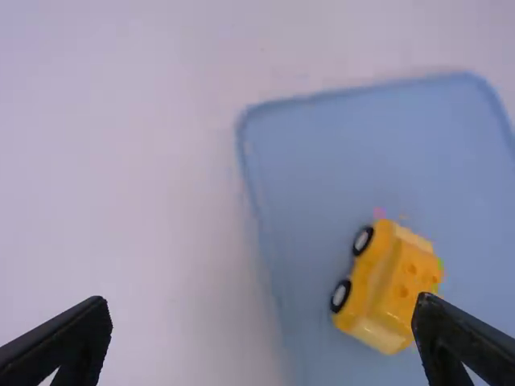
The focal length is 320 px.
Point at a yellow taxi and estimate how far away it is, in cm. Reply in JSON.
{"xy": [388, 301], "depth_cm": 20.3}
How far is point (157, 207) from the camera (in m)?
0.262
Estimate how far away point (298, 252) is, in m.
0.262
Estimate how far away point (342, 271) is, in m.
0.262
